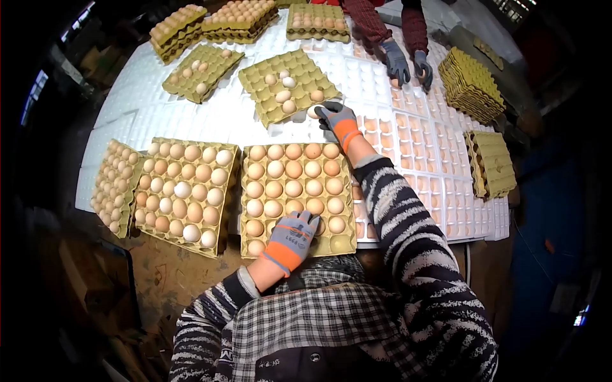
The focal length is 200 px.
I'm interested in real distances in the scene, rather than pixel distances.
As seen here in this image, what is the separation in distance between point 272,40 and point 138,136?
733mm

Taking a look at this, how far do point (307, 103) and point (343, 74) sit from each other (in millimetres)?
249

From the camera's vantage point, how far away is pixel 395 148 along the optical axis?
0.615 meters

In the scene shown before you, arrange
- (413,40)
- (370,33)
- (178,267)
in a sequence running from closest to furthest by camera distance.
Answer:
(370,33)
(413,40)
(178,267)

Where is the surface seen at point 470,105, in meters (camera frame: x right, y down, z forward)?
(0.724, -0.388, 0.629)

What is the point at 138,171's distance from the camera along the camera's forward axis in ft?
1.397

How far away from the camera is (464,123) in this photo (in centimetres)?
70.6

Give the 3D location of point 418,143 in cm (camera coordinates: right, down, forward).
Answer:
(39.3, -16.9, 64.9)

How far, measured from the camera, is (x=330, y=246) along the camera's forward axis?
0.467m

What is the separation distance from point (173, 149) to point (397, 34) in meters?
1.228

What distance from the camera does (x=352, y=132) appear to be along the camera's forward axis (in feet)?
1.358

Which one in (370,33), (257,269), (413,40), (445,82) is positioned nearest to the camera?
(257,269)

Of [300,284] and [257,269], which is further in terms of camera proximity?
[300,284]

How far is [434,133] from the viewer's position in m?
0.648

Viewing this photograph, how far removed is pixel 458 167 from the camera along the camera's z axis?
64.6cm

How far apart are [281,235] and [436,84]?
38.54 inches

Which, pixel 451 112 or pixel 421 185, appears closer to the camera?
pixel 421 185

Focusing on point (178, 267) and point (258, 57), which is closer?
point (258, 57)

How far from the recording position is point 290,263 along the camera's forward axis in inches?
13.37

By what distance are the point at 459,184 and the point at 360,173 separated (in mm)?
546

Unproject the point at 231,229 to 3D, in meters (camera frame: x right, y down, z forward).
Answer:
(-0.240, 0.119, 0.523)

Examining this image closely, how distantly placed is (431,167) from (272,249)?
2.077 ft

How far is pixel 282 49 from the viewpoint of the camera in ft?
2.240
